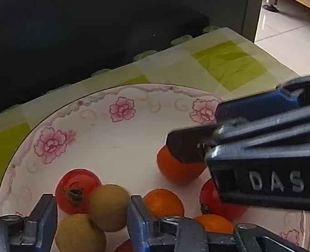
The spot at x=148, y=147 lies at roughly 0.239 meters from the camera.
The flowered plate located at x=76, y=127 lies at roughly 0.228 meters from the camera.
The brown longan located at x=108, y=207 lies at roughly 0.169 meters from the camera.
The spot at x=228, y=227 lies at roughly 0.173 meters from the camera.
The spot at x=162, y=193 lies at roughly 0.182 meters from the camera.
